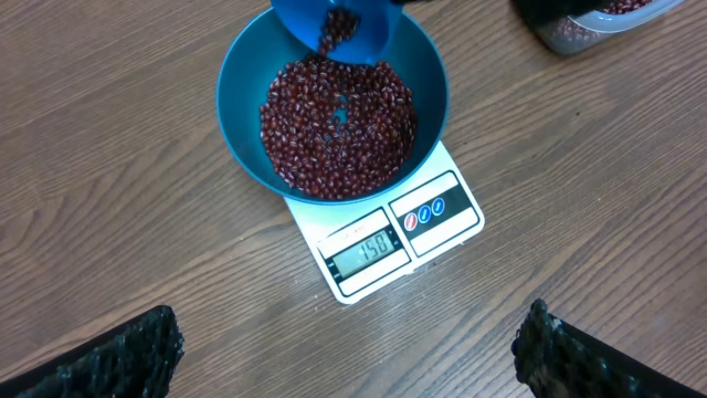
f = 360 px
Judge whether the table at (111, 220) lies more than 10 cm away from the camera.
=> Yep.
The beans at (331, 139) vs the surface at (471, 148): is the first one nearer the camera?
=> Yep.
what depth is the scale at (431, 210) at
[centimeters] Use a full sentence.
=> Along the camera's viewing axis, the scale at (431, 210) is 33 cm out.
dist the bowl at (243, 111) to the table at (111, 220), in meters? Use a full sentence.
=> The direct distance between the bowl at (243, 111) and the table at (111, 220) works out to 0.18 m.
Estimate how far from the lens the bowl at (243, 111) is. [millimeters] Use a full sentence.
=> From where the picture was taken, the bowl at (243, 111) is about 290 mm away.
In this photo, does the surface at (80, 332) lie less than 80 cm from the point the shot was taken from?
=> Yep.
